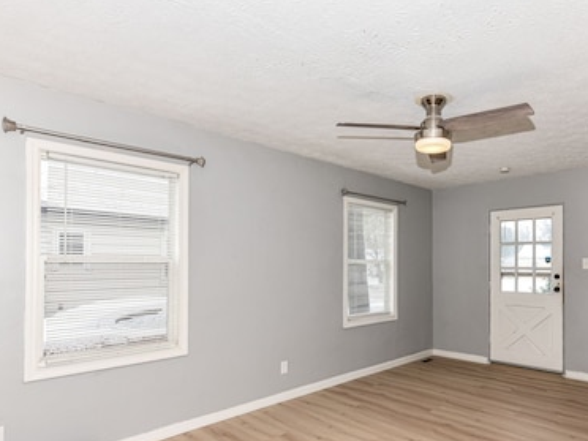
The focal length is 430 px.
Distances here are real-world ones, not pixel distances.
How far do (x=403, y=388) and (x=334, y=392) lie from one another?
764mm

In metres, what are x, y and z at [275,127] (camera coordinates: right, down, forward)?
(-0.11, -0.75, 3.67)

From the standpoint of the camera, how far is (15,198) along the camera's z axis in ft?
9.85

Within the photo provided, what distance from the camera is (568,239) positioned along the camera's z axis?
456cm

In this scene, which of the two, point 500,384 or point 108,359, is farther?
point 500,384

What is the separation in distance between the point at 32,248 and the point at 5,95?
0.94 m

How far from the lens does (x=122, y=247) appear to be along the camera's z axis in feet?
11.2

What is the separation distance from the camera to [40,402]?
9.78 ft

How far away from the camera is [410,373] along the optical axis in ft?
16.2

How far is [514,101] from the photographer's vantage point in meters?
2.77

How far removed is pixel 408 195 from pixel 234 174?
2.66m

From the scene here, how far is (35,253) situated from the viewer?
3023mm

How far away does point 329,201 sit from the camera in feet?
15.6

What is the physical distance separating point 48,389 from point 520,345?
15.8ft

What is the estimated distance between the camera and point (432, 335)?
588 cm

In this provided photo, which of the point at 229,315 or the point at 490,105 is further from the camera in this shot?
the point at 229,315

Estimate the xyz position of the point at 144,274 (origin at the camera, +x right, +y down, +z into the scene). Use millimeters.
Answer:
(-1092, 423, 3505)

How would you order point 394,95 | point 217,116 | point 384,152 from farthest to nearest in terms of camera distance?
point 384,152
point 217,116
point 394,95

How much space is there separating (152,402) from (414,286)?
3.59 meters

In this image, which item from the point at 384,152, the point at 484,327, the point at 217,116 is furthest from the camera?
the point at 484,327

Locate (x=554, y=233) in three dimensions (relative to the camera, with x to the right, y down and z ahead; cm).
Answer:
(313, 14, 470)

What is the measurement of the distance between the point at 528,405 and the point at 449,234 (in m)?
2.66

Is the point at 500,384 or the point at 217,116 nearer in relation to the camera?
the point at 217,116
